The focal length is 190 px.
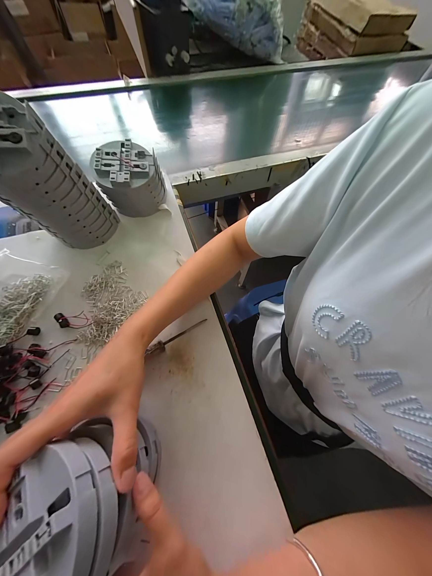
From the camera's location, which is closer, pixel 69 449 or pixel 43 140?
pixel 69 449

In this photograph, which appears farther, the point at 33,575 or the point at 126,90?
the point at 126,90

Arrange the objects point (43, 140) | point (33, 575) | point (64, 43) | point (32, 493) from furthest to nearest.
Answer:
point (64, 43)
point (43, 140)
point (32, 493)
point (33, 575)

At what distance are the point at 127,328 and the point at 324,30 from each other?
1390mm

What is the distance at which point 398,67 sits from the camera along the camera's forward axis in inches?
30.23

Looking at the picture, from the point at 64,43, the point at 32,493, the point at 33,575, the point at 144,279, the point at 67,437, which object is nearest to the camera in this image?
the point at 33,575

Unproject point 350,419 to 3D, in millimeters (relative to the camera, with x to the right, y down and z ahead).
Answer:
(140, 137, 201)

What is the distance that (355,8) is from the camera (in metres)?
0.726

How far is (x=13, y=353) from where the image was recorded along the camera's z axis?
0.262 metres

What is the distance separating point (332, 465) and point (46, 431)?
547mm

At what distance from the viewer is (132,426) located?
0.169 metres

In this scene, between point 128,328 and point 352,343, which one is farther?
point 128,328

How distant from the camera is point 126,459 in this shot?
15.5 cm

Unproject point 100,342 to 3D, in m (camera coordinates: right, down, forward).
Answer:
(-0.168, 0.080, 0.281)

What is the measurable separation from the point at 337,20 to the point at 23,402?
1529 mm

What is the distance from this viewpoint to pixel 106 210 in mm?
330

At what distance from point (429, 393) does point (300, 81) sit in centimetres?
101.0

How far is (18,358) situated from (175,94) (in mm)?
855

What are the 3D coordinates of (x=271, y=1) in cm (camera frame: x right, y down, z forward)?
(17.3, -89.0, 59.9)

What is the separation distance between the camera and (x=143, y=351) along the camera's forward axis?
8.13 inches

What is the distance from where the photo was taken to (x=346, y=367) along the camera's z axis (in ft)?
0.590

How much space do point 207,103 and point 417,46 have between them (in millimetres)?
910

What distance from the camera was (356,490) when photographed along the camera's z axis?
1.260 ft
